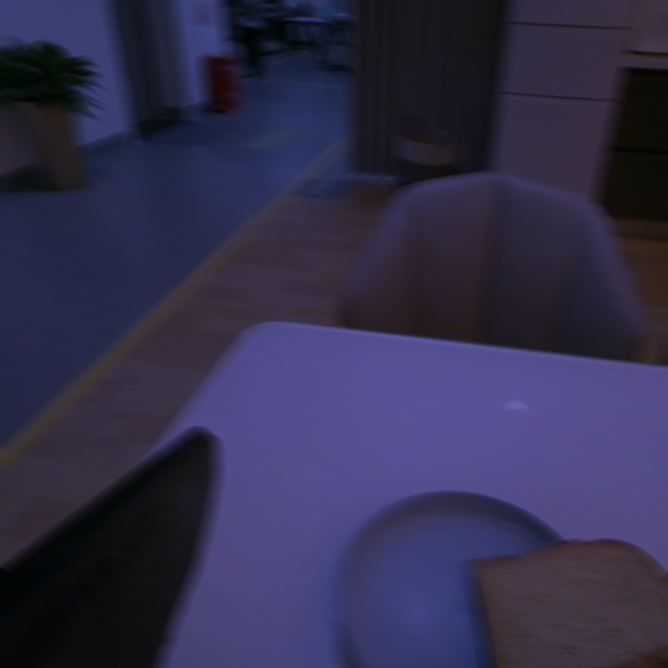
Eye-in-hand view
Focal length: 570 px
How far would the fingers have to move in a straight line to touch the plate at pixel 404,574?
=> ~0.420 m
